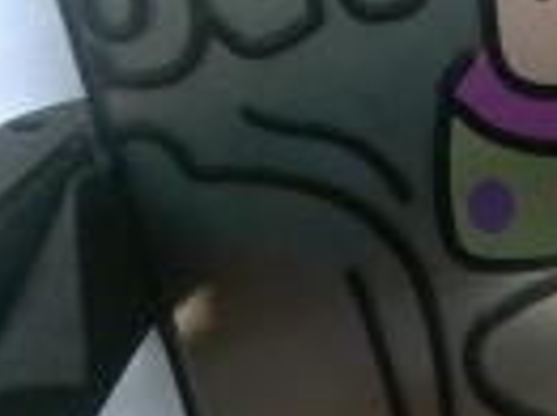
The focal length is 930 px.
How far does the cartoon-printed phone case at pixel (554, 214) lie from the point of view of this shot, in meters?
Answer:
I'd say 0.075 m.
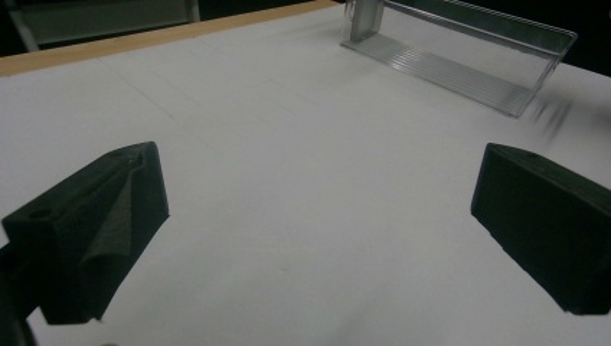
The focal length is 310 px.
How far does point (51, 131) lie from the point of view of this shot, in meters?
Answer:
I'd say 0.249 m.
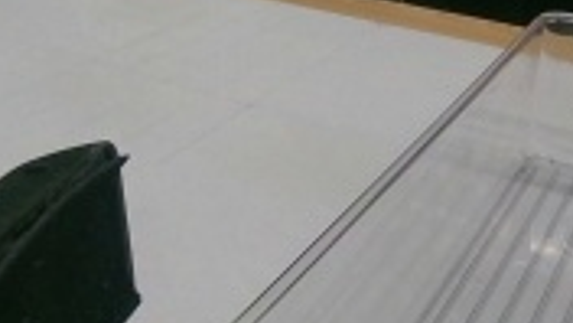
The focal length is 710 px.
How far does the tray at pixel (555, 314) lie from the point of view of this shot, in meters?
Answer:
I'd say 0.243 m.
